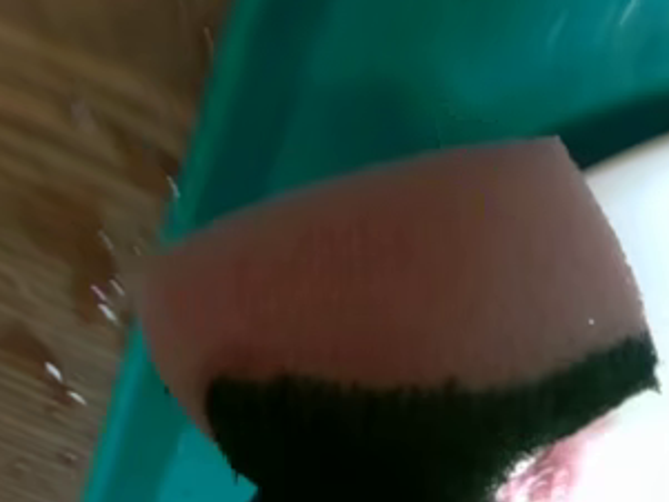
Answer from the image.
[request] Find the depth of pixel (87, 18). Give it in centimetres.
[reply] approximately 13.7 centimetres
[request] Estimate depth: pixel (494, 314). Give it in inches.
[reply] approximately 2.7 inches
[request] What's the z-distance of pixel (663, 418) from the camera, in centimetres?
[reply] approximately 14.8 centimetres
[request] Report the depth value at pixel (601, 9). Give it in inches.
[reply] approximately 4.7 inches
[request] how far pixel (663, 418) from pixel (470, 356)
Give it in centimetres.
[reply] approximately 10.1 centimetres
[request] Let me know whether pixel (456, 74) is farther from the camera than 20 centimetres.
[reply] no
